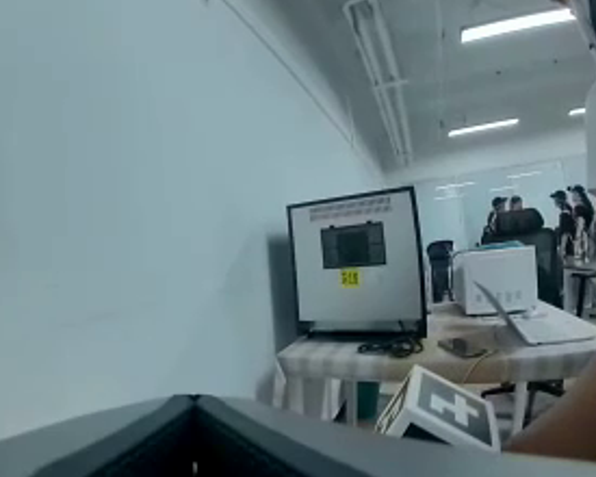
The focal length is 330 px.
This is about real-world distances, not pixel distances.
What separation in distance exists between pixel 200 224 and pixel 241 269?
0.790ft

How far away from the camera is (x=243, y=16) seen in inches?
51.53

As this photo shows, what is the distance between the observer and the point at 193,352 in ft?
2.508

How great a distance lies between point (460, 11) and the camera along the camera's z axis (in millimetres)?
3299

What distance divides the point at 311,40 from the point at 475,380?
8.902 ft

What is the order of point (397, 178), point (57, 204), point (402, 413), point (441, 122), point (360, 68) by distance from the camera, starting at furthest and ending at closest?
point (397, 178) > point (441, 122) > point (360, 68) > point (57, 204) > point (402, 413)

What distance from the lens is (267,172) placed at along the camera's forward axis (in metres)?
1.306

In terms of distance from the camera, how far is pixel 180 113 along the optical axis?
2.689 ft

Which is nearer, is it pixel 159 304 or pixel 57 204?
pixel 57 204

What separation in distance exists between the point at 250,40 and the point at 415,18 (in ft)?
9.967

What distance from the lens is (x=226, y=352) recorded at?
0.900 metres

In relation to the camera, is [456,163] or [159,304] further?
[456,163]

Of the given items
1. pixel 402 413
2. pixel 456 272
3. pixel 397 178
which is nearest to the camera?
pixel 402 413

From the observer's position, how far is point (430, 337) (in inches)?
42.45

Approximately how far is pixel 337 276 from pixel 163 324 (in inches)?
23.42

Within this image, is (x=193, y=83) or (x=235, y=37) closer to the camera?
(x=193, y=83)

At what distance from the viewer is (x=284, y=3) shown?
216.7 cm

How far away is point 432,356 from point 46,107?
108.2cm

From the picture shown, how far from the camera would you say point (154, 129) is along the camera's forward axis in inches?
28.22

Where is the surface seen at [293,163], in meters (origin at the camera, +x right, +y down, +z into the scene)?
(-0.013, -0.364, 1.613)

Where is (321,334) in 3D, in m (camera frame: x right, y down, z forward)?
(0.092, 0.338, 1.168)

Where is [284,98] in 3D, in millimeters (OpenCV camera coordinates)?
(-41, -717, 1641)

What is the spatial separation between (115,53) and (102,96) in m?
0.136
